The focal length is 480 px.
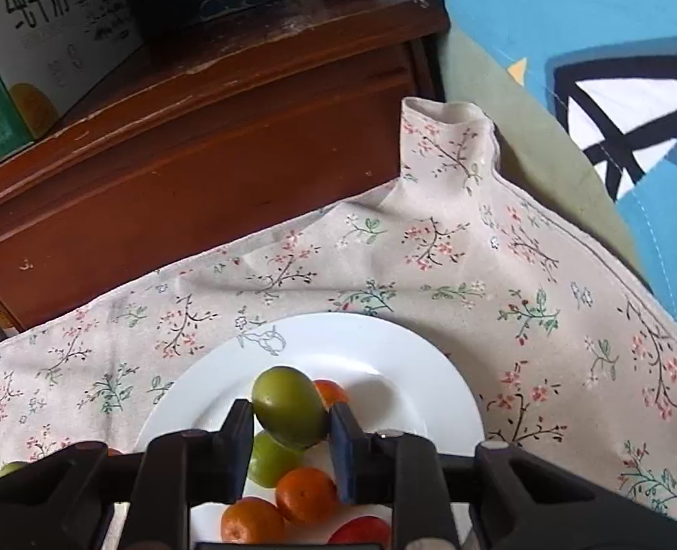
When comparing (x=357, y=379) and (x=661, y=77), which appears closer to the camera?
(x=661, y=77)

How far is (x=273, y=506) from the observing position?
210 millimetres

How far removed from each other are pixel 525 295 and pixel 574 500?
23.9cm

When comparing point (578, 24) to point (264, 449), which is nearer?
point (578, 24)

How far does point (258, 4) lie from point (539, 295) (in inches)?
16.37

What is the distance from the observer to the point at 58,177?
1.076 feet

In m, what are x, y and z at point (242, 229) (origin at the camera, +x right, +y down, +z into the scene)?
(-0.081, -0.039, 0.401)

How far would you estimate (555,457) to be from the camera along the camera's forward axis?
214 mm

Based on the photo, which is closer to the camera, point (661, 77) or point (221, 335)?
point (661, 77)

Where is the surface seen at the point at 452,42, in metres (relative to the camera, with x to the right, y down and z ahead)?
(0.085, -0.166, 0.311)

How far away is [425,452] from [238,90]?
0.938ft

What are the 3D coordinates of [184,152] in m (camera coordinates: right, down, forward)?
(-0.115, -0.094, 0.344)

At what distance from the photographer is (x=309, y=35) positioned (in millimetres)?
295

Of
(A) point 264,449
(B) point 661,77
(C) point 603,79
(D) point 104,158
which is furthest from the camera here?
(D) point 104,158

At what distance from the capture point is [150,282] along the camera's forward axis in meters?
0.40

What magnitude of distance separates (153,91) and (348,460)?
286 mm

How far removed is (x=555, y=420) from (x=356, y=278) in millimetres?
174

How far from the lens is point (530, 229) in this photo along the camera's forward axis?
0.25 m

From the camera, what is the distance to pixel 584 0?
5.83 inches

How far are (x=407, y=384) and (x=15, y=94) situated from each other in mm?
334

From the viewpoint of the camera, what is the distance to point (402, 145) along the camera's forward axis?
1.144 feet

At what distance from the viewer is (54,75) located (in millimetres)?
328

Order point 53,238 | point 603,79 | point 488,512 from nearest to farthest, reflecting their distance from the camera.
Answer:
1. point 488,512
2. point 603,79
3. point 53,238
